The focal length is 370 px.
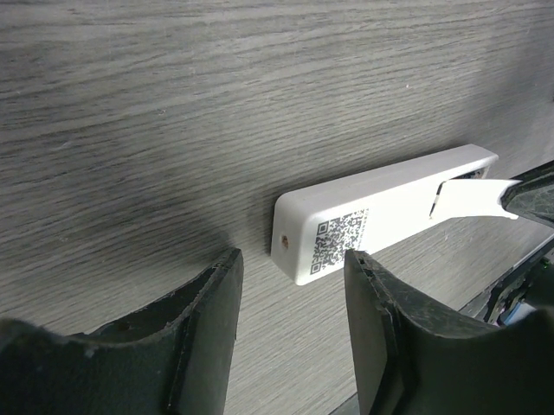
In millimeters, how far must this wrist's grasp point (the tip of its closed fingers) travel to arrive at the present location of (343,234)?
21

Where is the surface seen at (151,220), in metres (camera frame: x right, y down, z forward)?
(-0.040, 0.004, 0.124)

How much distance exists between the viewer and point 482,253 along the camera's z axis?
33.9 centimetres

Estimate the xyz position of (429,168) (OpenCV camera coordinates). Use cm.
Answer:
(7.7, -2.0, 18.4)

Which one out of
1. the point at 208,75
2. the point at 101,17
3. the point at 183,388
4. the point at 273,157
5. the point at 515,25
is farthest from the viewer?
the point at 515,25

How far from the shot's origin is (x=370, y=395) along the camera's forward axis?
0.096m

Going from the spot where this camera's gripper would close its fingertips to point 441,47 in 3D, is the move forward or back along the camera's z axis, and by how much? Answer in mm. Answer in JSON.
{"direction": "forward", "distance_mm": 19}

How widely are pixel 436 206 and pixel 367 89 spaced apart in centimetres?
7.8

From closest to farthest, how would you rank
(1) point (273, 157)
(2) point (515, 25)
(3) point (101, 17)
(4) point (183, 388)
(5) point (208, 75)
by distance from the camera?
(4) point (183, 388) → (3) point (101, 17) → (5) point (208, 75) → (1) point (273, 157) → (2) point (515, 25)

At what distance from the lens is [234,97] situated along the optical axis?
0.397 ft

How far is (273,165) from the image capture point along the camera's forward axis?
0.143 m

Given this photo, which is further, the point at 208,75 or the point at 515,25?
the point at 515,25

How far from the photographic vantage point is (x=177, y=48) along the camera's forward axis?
0.343ft

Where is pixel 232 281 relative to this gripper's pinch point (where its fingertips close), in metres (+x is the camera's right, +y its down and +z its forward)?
(-0.023, 0.006, -0.026)

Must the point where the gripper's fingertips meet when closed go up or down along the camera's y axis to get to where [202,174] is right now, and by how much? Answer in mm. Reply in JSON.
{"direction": "up", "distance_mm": 30}

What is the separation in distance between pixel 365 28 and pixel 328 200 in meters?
0.067

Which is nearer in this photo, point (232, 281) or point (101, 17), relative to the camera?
point (101, 17)

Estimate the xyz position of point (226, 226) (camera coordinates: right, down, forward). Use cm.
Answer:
(-1.9, 0.7, 14.4)

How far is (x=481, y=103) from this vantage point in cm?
21.4

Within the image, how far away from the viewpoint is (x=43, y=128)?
0.096m

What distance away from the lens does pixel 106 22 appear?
0.093 metres

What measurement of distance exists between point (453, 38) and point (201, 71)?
5.02 inches

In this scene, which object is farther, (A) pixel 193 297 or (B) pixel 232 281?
(B) pixel 232 281

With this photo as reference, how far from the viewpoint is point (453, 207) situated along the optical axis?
0.199 metres

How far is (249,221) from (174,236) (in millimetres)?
30

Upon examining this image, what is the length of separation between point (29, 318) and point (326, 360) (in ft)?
0.595

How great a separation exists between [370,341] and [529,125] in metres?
0.262
